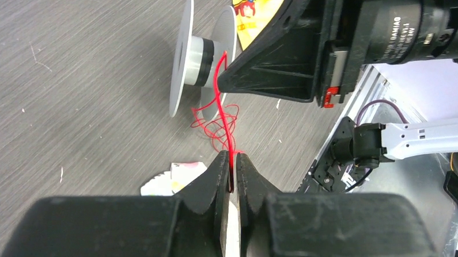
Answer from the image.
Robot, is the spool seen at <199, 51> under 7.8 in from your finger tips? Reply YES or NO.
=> NO
